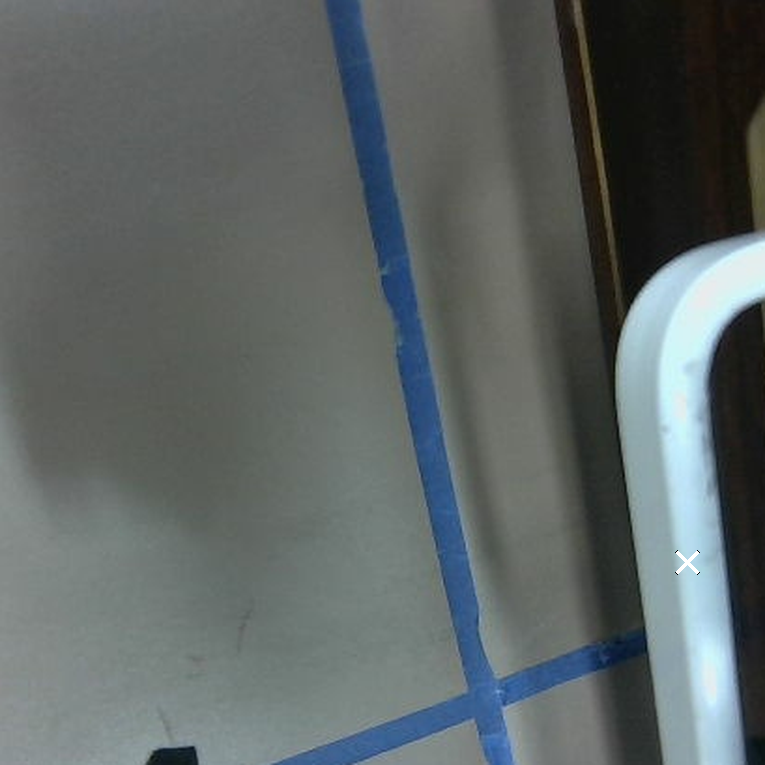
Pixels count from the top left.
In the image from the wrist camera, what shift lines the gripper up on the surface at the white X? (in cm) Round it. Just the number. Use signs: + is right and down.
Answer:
(4, -4)
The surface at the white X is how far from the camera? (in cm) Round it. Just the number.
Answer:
15
